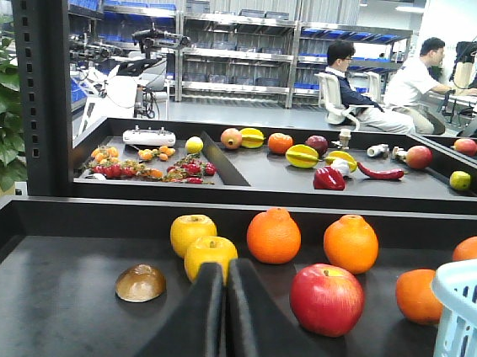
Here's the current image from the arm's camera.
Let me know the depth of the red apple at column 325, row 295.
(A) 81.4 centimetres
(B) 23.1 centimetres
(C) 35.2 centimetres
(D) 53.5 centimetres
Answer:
D
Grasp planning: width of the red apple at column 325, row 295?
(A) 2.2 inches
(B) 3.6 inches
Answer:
B
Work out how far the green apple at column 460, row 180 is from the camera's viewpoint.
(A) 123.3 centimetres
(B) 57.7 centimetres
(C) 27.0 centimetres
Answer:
A
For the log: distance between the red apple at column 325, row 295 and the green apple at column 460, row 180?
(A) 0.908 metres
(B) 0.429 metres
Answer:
A
